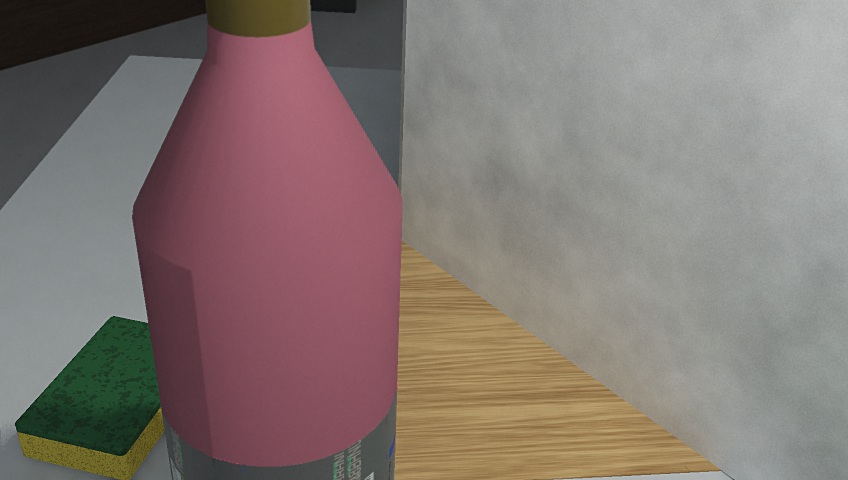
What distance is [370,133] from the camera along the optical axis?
870mm

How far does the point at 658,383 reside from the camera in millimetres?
545

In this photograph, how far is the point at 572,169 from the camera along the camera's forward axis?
1.786 ft

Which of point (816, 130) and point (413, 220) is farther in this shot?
point (413, 220)

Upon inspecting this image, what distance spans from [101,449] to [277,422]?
232 millimetres

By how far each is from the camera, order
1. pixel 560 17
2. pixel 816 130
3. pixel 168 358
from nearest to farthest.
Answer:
1. pixel 168 358
2. pixel 816 130
3. pixel 560 17

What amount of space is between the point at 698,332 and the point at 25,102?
8.674 feet

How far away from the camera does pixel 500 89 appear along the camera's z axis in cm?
57.1

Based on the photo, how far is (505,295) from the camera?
0.635 meters

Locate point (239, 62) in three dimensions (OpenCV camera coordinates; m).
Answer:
(-0.053, -0.051, 0.265)

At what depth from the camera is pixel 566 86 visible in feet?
1.727

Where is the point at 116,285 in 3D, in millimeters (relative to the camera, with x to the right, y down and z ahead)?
(-217, 32, 655)

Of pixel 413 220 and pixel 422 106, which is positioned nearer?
pixel 422 106

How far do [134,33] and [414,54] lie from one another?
112.84 inches

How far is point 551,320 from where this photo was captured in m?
0.604

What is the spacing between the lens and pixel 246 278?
0.888ft
